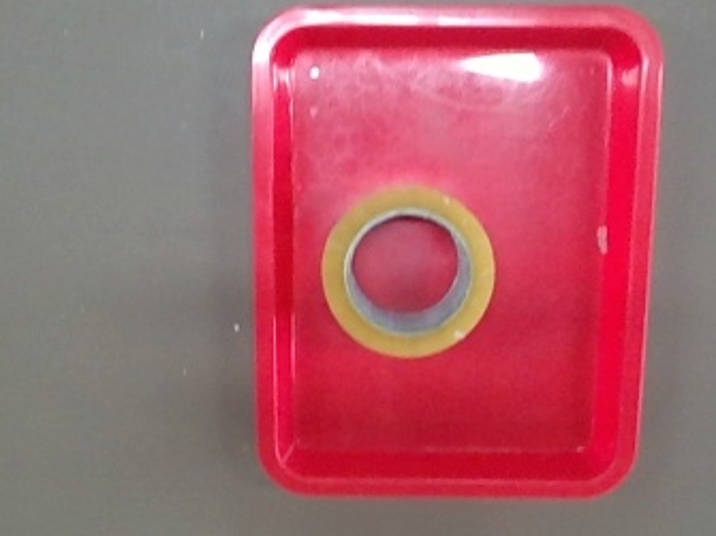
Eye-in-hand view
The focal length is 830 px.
If the photo were flipped vertically, which side would the red tray near x=520, y=114 be on, right or left? Right.
With only a small cloth at hand, which would be harder to cover completely, the tape or the red tray near x=520, y=114? The red tray.
